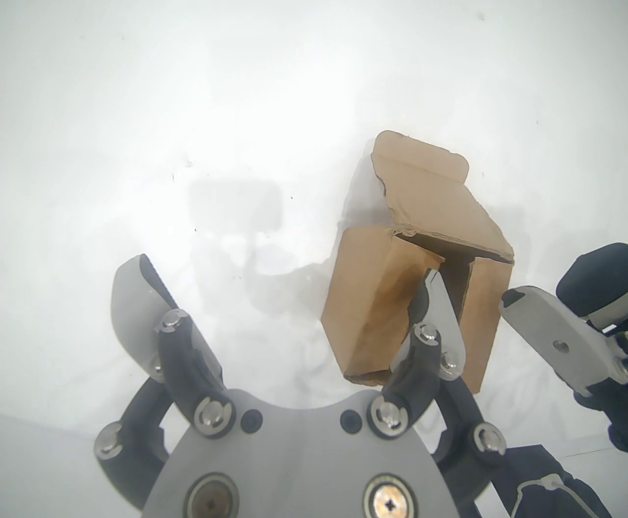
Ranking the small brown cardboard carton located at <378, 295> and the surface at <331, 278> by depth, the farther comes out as the surface at <331, 278>.
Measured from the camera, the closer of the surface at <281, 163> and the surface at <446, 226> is the surface at <446, 226>.
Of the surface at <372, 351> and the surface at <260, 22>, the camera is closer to the surface at <372, 351>.
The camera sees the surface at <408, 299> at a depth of 0.126 m.
